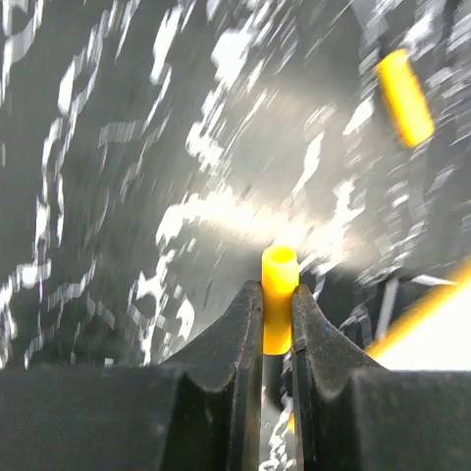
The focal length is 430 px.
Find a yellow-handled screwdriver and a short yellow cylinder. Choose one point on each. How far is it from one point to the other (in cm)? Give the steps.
Yellow-handled screwdriver: at (399, 83), depth ≈ 38.1 cm
Short yellow cylinder: at (281, 269), depth ≈ 13.1 cm
Offset in the image plane ≈ 18.3 cm
Depth offset = 38.1 − 13.1 = 25.0 cm
Distance = √(offset in the image plane² + depth offset²) = √(18.3² + 25.0²) = 31.0 cm
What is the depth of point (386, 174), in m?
0.388
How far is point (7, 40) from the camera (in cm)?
30.4
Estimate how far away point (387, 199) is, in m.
0.387
